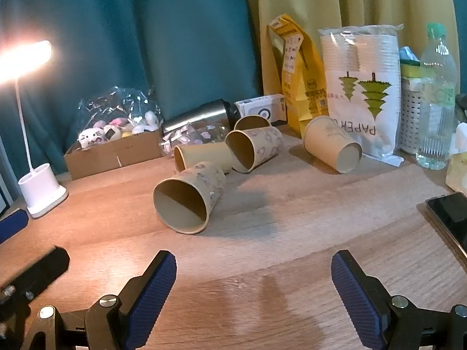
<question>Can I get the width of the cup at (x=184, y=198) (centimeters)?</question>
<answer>9.1</answer>
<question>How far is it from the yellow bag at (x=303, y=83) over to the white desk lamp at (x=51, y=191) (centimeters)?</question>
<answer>58.3</answer>
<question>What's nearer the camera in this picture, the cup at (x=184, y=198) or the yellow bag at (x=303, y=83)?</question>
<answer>cup</answer>
